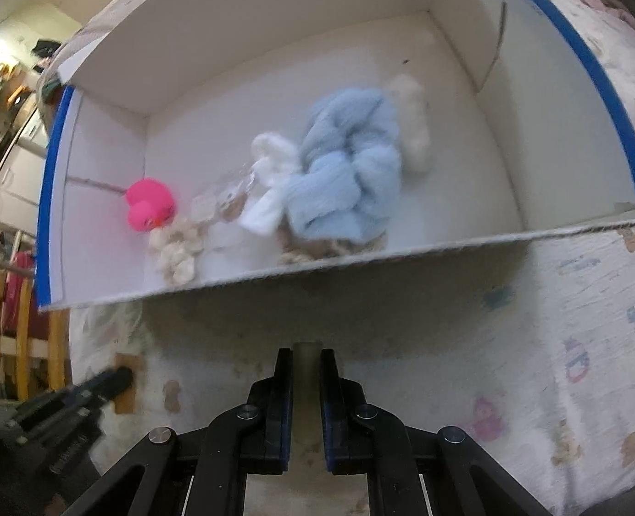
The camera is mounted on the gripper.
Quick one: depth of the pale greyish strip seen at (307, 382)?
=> 119 millimeters.
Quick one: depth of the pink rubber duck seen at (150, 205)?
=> 202 millimeters.
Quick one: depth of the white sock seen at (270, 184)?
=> 159 millimeters.
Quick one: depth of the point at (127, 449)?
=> 177 millimeters.
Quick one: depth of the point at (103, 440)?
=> 191 millimeters.
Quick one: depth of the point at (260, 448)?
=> 63 millimeters.
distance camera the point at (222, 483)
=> 45 millimeters.
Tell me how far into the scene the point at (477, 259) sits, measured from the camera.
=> 147 millimeters.
